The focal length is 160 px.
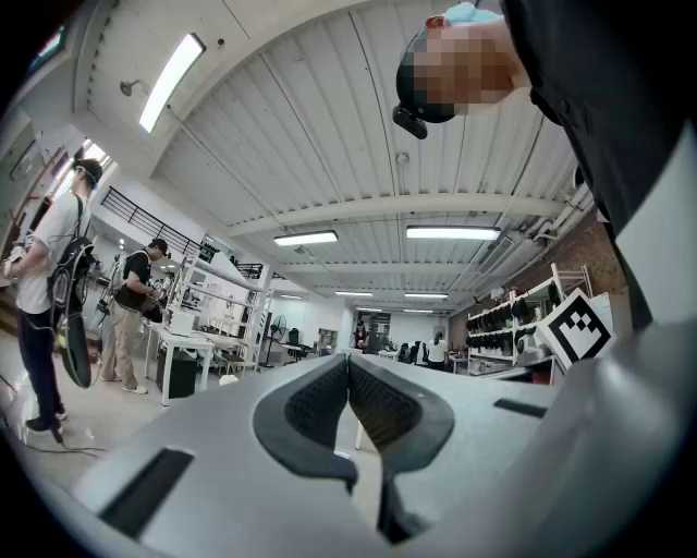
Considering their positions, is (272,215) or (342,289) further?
(342,289)

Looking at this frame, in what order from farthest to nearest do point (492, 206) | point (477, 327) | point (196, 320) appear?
point (196, 320) > point (477, 327) > point (492, 206)

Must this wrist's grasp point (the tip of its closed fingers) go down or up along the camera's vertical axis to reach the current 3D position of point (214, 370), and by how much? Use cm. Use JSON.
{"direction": "down", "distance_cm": 171.2}

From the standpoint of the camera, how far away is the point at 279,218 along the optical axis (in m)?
2.538

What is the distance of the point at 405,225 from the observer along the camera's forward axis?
8.097 ft

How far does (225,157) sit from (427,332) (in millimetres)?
6948

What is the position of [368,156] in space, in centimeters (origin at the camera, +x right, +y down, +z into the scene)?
(24.0, -127.4, 150.2)

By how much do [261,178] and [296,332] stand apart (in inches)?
168.70

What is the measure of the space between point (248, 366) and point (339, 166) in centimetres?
436.6

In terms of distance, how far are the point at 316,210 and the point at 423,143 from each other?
5.311 ft

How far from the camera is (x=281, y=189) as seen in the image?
2.059 m

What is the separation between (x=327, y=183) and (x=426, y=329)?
18.791 ft

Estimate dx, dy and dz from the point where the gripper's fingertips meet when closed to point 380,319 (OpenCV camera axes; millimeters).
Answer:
(1292, 1584, 5865)

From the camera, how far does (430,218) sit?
223.1cm

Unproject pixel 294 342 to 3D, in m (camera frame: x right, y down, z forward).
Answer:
(-1.560, 2.016, 4.651)

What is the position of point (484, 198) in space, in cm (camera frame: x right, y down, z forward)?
(166.1, -93.5, 151.7)

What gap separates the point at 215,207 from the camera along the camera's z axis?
2465 mm

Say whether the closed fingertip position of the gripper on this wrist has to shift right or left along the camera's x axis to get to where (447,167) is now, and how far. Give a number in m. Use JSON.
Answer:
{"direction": "right", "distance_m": 1.096}

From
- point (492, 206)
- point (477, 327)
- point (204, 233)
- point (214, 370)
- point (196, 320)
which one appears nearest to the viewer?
point (492, 206)

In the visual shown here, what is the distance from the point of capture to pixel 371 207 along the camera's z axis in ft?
6.559

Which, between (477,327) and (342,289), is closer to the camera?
(477,327)

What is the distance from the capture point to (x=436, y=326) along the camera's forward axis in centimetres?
543.4

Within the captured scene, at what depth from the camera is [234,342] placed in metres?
2.714

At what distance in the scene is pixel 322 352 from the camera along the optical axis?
11.551 ft

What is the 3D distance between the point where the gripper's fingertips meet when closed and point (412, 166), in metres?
2.029

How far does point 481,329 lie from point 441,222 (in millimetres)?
2603

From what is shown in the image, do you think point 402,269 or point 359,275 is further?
point 359,275
